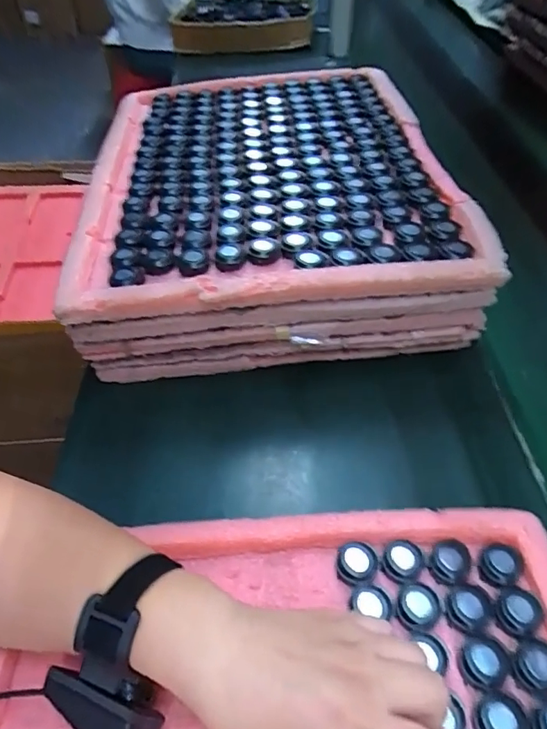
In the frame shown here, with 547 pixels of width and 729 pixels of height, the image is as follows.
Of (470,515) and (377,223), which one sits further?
(377,223)

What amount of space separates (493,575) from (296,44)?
1441 millimetres

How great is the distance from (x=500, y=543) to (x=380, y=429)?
184 mm

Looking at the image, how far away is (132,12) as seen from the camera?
1.918 m

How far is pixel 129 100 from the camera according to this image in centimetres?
76.6

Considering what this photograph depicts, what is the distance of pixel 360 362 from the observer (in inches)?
19.93

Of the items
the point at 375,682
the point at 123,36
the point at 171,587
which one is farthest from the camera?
the point at 123,36

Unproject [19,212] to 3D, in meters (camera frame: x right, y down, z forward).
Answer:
(-0.491, -0.293, 0.966)

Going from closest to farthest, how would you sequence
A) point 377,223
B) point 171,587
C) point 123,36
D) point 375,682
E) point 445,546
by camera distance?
1. point 375,682
2. point 171,587
3. point 445,546
4. point 377,223
5. point 123,36

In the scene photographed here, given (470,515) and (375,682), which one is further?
(470,515)

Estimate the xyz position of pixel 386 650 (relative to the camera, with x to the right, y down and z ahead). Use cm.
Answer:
(5.9, 15.1, 26.3)

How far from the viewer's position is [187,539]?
1.190 ft

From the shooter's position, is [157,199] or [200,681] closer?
[200,681]

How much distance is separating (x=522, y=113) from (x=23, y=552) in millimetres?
1211

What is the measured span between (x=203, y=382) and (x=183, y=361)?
0.134 feet

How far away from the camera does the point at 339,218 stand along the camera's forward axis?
1.548 feet

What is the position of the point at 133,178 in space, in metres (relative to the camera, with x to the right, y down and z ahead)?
(-0.156, -0.208, 0.557)

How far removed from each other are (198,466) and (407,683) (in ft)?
1.134

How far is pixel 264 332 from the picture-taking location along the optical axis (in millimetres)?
448

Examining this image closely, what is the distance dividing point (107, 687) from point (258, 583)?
115mm

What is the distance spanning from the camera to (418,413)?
0.530 meters

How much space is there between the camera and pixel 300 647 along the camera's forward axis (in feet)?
0.836

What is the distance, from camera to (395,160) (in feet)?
1.822
